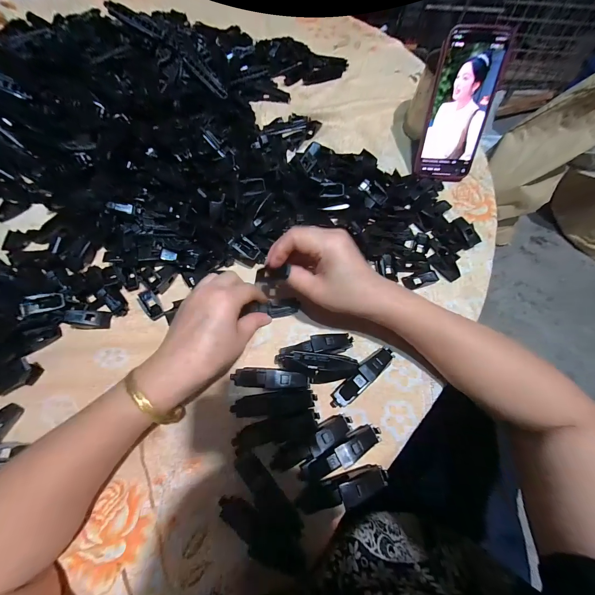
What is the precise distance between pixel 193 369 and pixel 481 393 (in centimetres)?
26.3

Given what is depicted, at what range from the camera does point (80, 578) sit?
21.0 centimetres

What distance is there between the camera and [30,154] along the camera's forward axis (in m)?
0.367

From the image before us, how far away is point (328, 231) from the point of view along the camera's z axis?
0.775ft

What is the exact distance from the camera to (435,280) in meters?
0.319

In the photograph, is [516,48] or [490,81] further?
[516,48]

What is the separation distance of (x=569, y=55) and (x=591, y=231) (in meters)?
0.985

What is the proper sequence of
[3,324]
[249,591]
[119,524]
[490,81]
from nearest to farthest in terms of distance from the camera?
[249,591] → [119,524] → [3,324] → [490,81]

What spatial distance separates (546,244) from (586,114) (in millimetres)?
644

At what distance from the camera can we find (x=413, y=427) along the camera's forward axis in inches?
10.16

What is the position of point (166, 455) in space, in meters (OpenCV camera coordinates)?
(-0.121, 0.147, 0.243)

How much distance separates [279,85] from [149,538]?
635mm

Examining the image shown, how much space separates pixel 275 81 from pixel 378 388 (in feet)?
1.733

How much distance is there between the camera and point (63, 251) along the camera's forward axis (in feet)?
1.023

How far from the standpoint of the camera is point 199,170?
0.341 meters

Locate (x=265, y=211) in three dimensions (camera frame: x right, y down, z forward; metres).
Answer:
(-0.040, -0.108, 0.330)

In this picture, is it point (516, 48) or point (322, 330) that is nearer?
point (322, 330)

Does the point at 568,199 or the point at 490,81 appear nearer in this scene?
the point at 490,81

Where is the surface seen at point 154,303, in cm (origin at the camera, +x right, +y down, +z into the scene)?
(-16.6, 0.7, 30.5)

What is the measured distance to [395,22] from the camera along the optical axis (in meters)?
1.386

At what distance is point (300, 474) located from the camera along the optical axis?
0.786 feet

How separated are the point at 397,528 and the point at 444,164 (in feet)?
1.579

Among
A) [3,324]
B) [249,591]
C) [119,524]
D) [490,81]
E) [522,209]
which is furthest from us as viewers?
[522,209]
